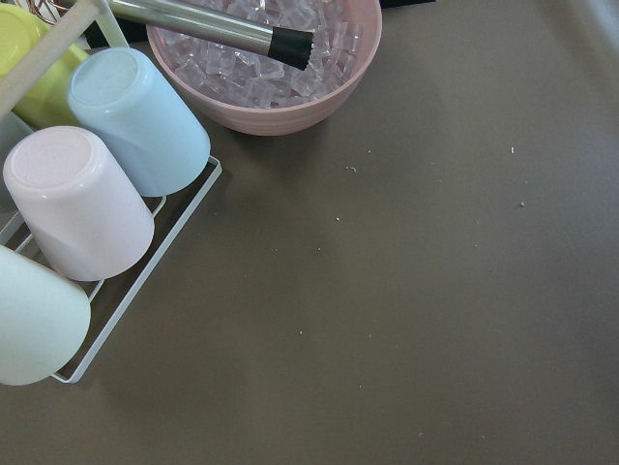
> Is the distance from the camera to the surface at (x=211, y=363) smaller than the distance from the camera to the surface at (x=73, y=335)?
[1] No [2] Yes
1
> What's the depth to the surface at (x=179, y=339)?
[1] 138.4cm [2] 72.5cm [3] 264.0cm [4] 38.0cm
4
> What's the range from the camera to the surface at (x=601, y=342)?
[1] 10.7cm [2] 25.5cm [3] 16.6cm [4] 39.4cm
4
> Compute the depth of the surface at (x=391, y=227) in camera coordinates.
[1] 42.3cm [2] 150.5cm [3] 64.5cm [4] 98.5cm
1
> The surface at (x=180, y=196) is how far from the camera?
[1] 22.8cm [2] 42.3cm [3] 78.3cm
2
